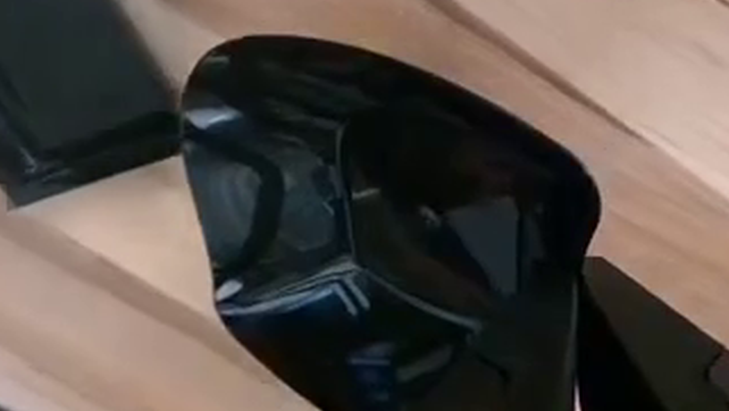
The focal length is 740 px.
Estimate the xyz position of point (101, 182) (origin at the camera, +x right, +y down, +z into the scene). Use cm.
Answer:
(-7.1, -0.7, 22.0)

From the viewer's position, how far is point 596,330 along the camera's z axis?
3.19 inches

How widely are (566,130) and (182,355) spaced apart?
14.7 cm

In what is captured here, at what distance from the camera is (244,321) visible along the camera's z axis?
0.451ft

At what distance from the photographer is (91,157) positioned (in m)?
0.204

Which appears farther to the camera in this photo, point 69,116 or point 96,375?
point 96,375

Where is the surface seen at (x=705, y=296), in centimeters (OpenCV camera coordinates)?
(9.0, 2.4, 18.2)

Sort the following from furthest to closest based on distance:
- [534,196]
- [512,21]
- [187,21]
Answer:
[187,21]
[512,21]
[534,196]

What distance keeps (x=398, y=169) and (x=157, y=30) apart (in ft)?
0.316

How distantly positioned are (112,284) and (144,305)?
0.036 ft

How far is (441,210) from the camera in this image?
0.378ft

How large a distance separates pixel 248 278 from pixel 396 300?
2.9cm

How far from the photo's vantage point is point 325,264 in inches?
5.00

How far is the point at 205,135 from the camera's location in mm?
132

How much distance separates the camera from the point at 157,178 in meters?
0.213

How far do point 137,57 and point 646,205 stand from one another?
0.130 metres

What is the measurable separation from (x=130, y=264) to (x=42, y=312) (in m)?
0.043

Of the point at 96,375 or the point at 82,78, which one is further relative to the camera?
the point at 96,375

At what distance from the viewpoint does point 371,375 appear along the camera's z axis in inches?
5.03

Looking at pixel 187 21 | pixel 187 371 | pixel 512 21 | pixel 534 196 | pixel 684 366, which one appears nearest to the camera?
pixel 684 366

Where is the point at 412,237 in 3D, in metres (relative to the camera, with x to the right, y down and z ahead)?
(0.008, 0.005, 0.118)

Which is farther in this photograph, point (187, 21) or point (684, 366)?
point (187, 21)

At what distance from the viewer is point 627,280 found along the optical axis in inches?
3.51
